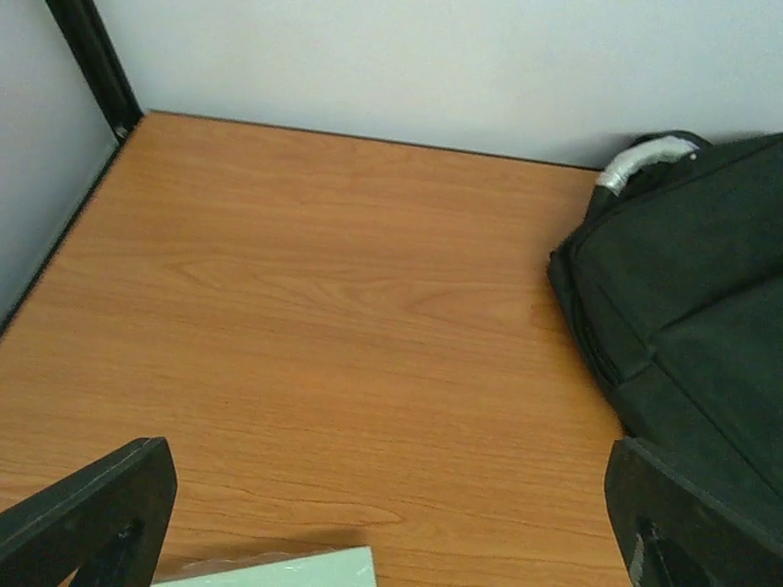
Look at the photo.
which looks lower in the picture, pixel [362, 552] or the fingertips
In the picture, pixel [362, 552] appears lower than the fingertips.
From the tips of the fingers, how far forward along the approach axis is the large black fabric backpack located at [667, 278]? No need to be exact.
Estimated 28 centimetres.
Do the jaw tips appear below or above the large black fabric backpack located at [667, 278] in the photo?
In the photo, the jaw tips are below the large black fabric backpack located at [667, 278].
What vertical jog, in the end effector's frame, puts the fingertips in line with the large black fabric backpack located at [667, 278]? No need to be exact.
Move 8 centimetres down.
